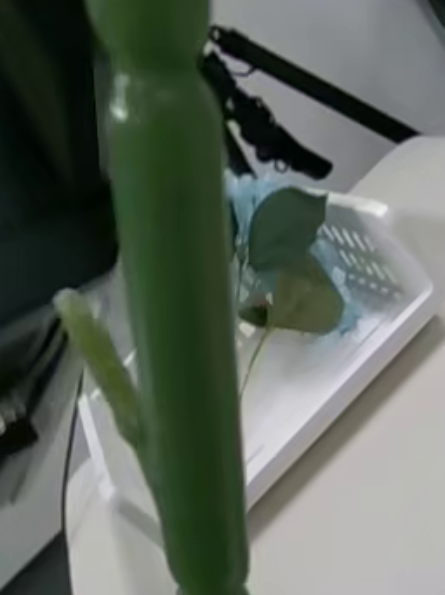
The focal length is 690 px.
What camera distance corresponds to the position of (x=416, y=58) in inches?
98.43

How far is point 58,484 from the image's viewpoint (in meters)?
2.447

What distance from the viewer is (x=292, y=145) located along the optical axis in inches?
44.43

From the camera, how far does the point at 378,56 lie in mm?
2459

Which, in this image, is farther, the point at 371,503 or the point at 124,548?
the point at 124,548

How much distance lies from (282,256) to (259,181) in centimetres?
9.4

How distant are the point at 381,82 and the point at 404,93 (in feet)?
0.330

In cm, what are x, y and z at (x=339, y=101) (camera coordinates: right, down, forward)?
(21.0, -34.8, 124.5)

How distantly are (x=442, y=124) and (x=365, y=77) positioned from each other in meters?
0.369

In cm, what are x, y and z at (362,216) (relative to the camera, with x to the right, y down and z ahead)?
(13.1, -7.5, 64.5)

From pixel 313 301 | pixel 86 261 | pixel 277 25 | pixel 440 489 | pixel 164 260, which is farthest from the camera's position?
pixel 277 25

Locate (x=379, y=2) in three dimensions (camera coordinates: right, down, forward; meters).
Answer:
(0.542, -1.010, 2.405)

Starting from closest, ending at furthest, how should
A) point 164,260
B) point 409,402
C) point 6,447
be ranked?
point 164,260 → point 6,447 → point 409,402

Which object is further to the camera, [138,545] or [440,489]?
[138,545]

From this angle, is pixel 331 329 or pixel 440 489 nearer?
pixel 440 489

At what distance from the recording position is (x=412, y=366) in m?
0.622

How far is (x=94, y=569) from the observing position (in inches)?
30.03

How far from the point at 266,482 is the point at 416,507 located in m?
0.150

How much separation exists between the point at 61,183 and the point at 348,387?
48.9 centimetres

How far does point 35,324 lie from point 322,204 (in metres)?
0.513

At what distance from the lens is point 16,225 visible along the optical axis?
0.502 feet

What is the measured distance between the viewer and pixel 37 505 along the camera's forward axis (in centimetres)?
244.8

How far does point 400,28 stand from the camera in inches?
96.61
